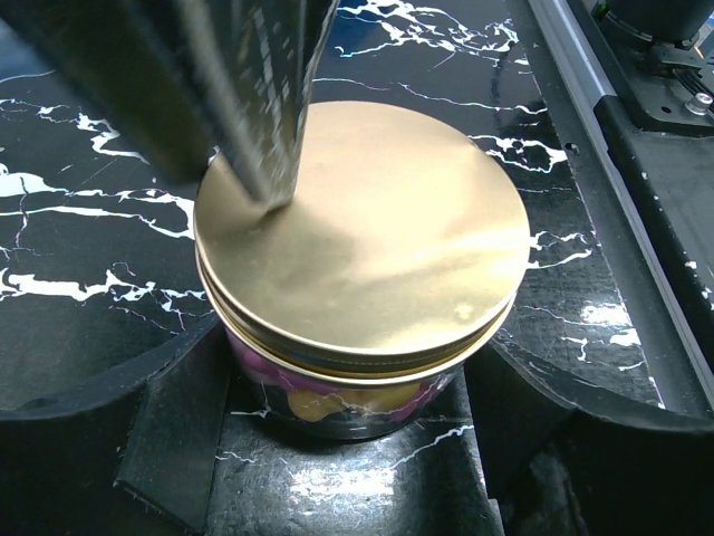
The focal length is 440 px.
1. How much distance separates the camera from the gold lid at (363, 223) (mm)? Format: JSON
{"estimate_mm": 102}
2. Is the surface at (604, 333) further back in the scene than the surface at (365, 514)? Format: JSON
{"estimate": true}
3. How far is the gold lid at (363, 223) to the surface at (365, 514) (mm)? Format: JSON
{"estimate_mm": 89}
4. how far is it the surface at (625, 407) to the surface at (78, 222)
Measure in mm. Format: JSON
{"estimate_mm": 188}
5. What's the distance to the surface at (678, 403) from the camera position (mm)? Format: JSON
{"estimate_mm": 178}
6. depth from camera for the surface at (209, 48)
Measure in mm. Format: JSON
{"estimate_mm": 63}
7. Which is farther from the spot the photo was taken from, the surface at (625, 407) or the surface at (78, 222)? Format: JSON
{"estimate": "surface at (78, 222)"}
8. please estimate depth for the surface at (232, 480)
Measure in mm. Format: JSON
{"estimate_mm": 130}
